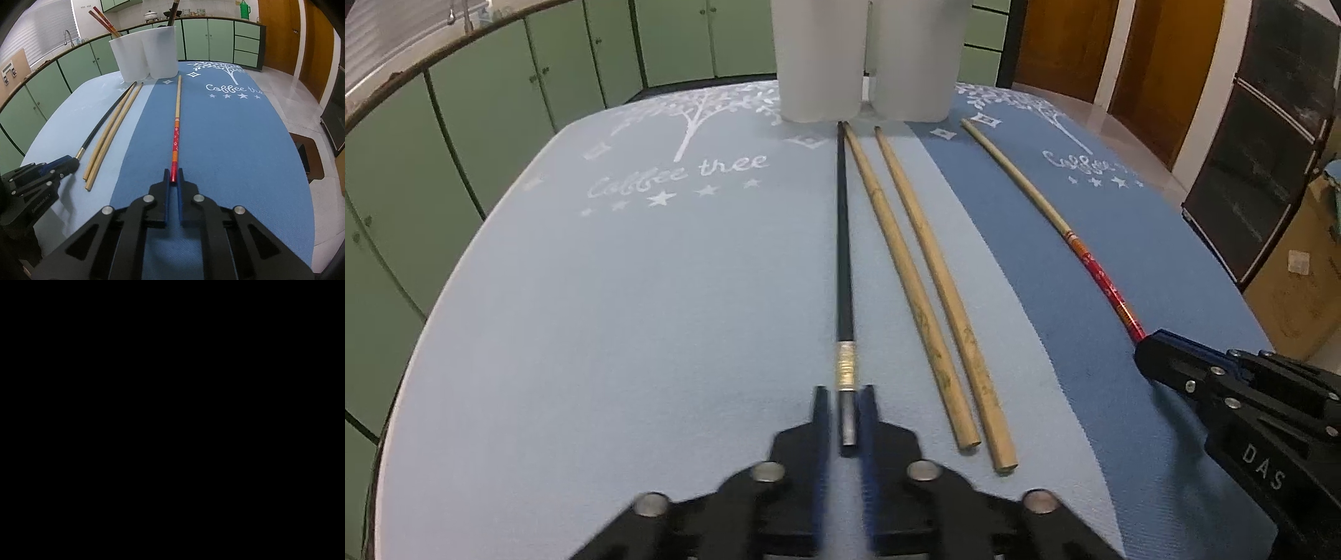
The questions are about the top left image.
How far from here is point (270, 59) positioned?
160.5 cm

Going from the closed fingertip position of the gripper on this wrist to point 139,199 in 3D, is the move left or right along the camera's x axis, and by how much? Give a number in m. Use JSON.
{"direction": "left", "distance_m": 0.022}

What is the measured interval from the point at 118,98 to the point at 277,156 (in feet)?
0.937

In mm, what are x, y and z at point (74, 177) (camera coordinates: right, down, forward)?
(-134, 50, 138)

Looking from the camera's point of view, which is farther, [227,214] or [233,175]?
[233,175]

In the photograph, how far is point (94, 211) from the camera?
0.108 meters

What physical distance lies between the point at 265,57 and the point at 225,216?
279.1 centimetres

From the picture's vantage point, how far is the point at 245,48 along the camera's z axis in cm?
132.0

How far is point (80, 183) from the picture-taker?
132 millimetres

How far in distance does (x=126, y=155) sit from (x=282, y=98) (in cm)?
163.3

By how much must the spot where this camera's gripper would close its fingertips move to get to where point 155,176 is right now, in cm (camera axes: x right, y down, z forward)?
(-1.9, -0.1, 0.1)

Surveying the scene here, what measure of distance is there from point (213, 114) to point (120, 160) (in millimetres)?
141

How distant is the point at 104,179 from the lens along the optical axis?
13.3 cm

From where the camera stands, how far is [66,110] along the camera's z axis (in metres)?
0.281

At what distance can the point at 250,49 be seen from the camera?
1288mm

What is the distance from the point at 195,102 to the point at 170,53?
135 mm

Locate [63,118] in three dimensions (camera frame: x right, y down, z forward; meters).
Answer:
(-0.286, -0.060, 0.254)

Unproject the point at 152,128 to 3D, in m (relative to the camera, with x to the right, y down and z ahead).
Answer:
(-0.028, -0.018, 0.177)

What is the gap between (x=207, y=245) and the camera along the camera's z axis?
0.044 meters

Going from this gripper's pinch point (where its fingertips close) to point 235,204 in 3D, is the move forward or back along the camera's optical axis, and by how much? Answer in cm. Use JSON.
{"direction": "back", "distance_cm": 2.9}

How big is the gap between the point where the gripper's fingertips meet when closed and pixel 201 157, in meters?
0.036

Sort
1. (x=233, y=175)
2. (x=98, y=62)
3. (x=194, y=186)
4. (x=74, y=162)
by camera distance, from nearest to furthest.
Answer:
(x=194, y=186) → (x=233, y=175) → (x=74, y=162) → (x=98, y=62)

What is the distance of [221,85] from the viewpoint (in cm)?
23.3

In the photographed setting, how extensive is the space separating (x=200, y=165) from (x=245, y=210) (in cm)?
7.3

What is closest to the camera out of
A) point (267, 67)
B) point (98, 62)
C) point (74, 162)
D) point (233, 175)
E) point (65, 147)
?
point (233, 175)

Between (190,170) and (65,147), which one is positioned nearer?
(190,170)

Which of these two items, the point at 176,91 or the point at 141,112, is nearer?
the point at 141,112
